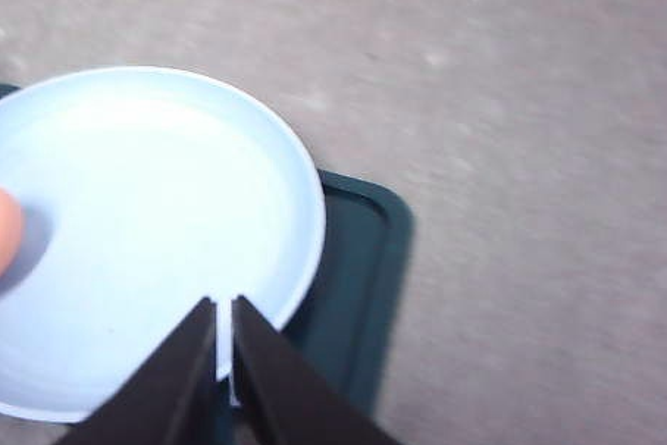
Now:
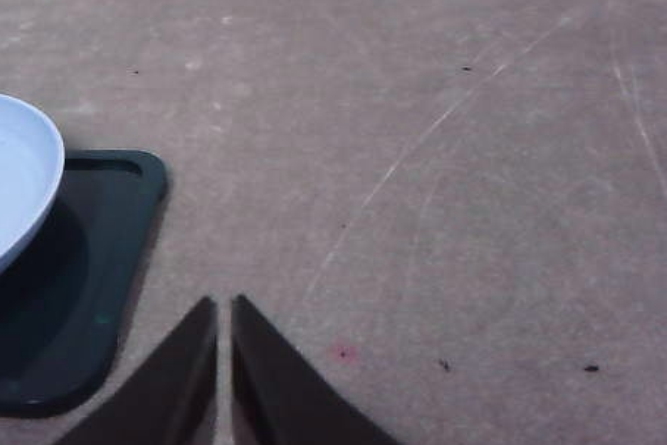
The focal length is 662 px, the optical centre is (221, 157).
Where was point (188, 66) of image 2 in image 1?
[432, 60]
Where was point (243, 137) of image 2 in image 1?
[495, 184]
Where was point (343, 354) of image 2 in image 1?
out of view
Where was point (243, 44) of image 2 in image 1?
[496, 38]
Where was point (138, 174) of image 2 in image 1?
[383, 219]
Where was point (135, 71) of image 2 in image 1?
[372, 55]
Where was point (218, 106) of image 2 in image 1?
[466, 130]
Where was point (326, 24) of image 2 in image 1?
[598, 25]
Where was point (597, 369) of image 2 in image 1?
out of view
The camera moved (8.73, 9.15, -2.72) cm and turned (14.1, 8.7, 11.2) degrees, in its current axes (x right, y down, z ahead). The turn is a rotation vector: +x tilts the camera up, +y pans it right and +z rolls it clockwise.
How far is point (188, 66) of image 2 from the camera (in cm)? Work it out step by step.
In image 1: (432, 60)
Lens distortion: small
Corrected for the turn = (432, 60) rotated by (-14.1, -8.7, -11.2) degrees = (318, 196)
Parallax in x = 318 − 188 = 130 px
Pixels from centre = 318 − 221 = 97 px
Depth = (focal length × move right − pixels from centre × move ahead) ÷ parallax = (662 × 8.73 − 97 × (-2.72)) ÷ 130 = (5779.26 − (-263.84)) ÷ 130 = 6043.1 ÷ 130 = 46.5 cm
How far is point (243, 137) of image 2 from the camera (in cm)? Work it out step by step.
In image 1: (495, 184)
Lens distortion: small
Corrected for the turn = (495, 184) rotated by (-14.1, -8.7, -11.2) degrees = (406, 302)
Parallax in y = 302 − 137 = 165 px
Pixels from centre = 302 − 157 = 145 px
Depth = (focal length × move down − pixels from centre × move ahead) ÷ parallax = (662 × 9.15 − 145 × (-2.72)) ÷ 165 = (6057.3 − (-394.4)) ÷ 165 = 6451.7 ÷ 165 = 39.1 cm
